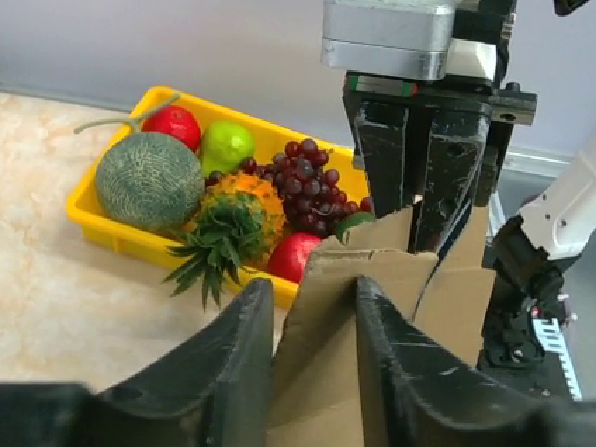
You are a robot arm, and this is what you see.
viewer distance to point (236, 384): 80 millimetres
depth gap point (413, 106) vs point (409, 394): 148 millimetres
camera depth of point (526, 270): 609 millimetres
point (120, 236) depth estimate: 602 millimetres
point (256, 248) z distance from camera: 602 millimetres
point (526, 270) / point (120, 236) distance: 452 millimetres
